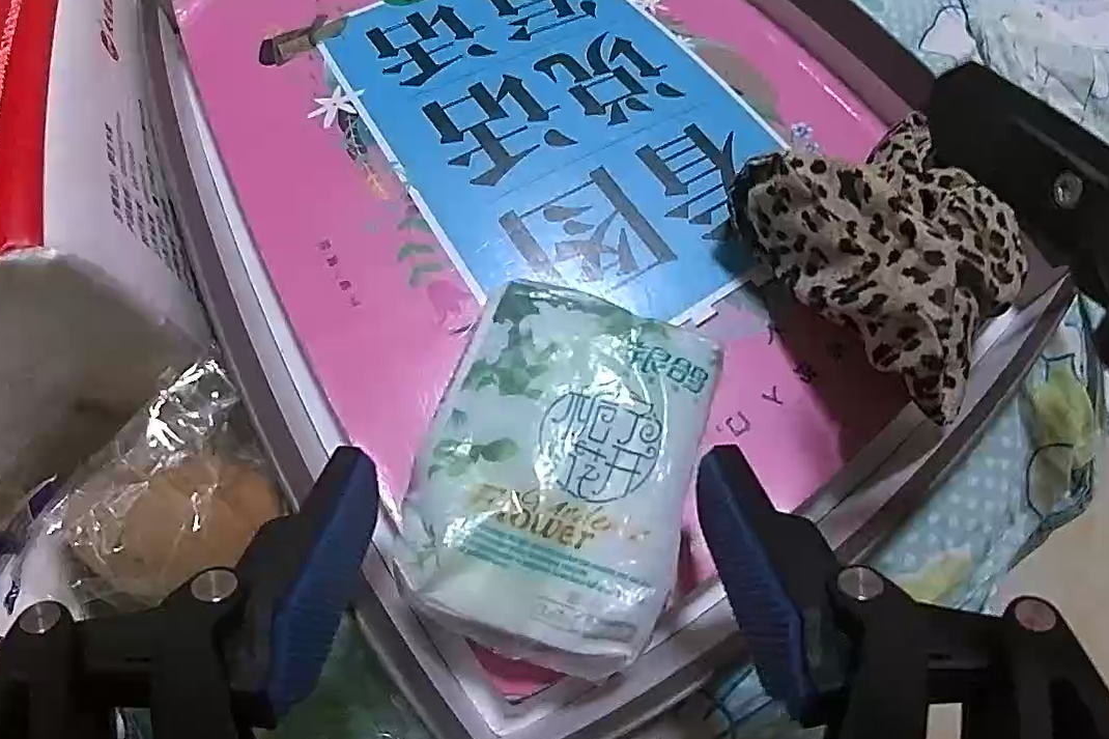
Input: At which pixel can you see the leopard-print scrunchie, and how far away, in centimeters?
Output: 871,244, 14 cm
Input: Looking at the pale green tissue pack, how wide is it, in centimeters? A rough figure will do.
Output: 5 cm
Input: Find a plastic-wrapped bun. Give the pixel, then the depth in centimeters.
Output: 176,492, 11 cm
